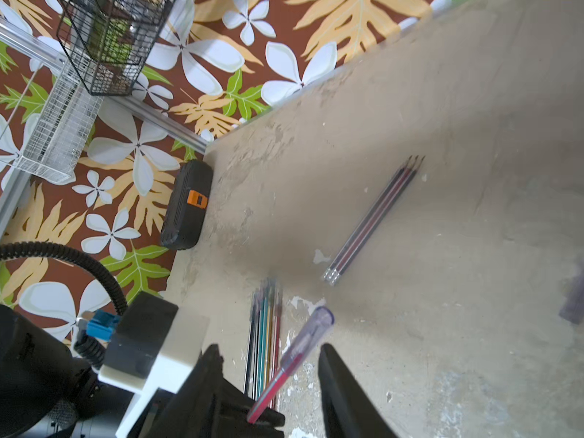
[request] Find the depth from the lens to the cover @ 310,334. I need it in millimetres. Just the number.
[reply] 120
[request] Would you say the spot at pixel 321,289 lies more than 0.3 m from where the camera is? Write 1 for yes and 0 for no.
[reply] 1
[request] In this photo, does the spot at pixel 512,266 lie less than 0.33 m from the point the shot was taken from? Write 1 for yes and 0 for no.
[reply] 1
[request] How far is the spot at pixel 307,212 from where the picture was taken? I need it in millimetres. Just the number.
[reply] 414
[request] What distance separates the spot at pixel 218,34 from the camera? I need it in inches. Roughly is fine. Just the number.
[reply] 19
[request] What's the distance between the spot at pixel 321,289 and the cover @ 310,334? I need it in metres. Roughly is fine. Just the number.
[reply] 0.24
